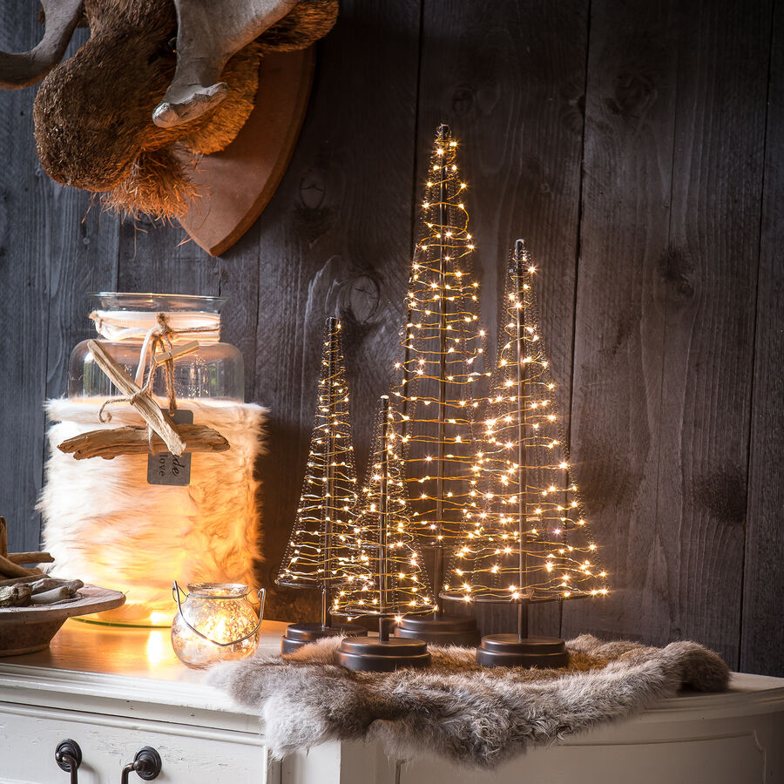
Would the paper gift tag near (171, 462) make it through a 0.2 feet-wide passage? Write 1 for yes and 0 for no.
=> 1
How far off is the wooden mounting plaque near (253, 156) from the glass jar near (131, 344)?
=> About 1 foot.
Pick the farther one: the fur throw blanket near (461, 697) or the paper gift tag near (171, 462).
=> The paper gift tag.
